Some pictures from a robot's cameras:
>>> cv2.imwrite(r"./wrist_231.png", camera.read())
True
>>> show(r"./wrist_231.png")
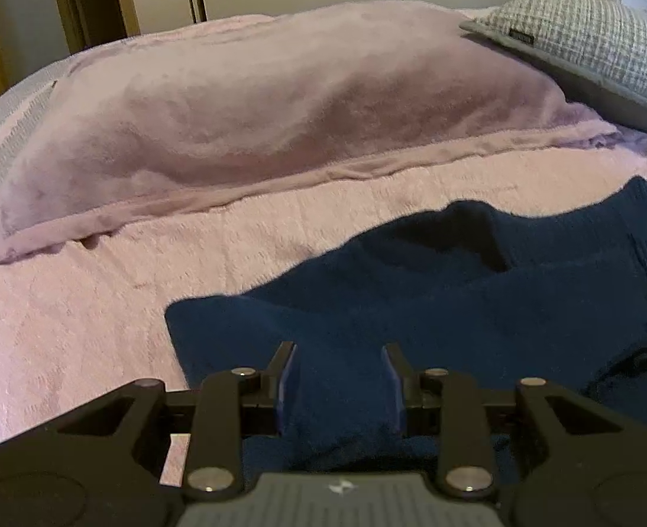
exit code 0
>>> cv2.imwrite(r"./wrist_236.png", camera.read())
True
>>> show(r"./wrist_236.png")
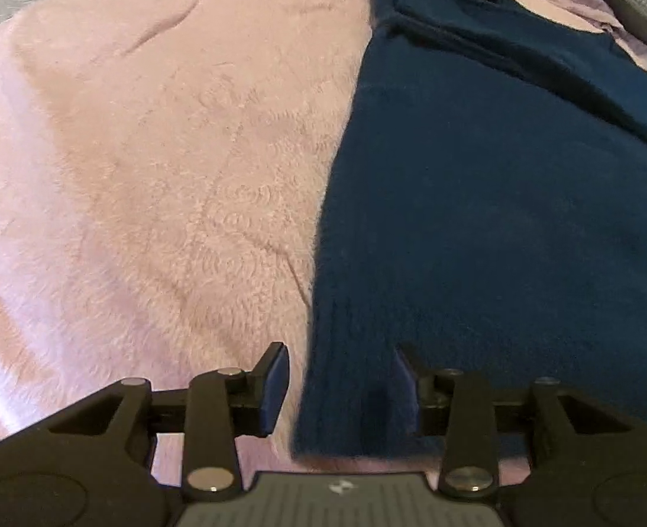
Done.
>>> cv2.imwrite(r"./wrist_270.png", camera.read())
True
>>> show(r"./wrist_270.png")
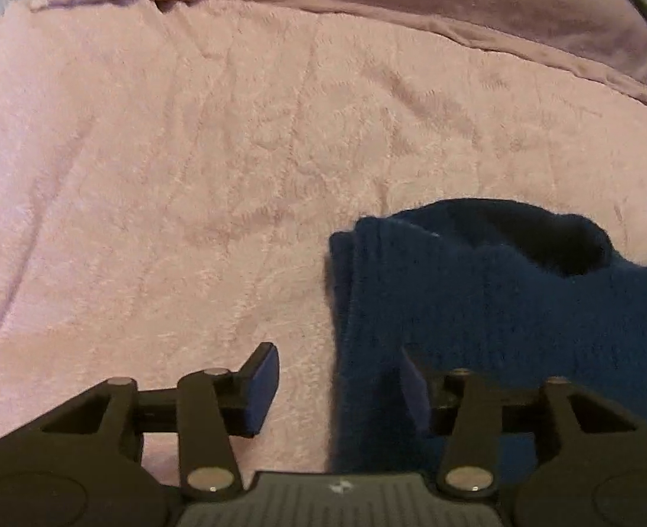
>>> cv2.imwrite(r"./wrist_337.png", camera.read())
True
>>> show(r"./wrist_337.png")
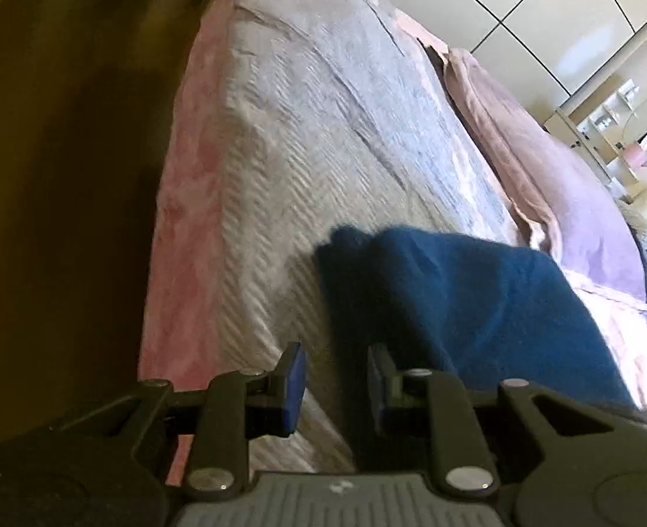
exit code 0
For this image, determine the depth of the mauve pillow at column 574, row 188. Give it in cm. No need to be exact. 59 centimetres
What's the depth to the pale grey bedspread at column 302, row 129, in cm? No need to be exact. 32 centimetres
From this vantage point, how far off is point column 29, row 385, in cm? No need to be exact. 60 centimetres
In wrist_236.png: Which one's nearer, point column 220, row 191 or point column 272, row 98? point column 220, row 191
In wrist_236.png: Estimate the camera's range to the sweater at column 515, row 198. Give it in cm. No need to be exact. 28 centimetres
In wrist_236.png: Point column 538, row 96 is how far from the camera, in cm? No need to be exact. 38 centimetres
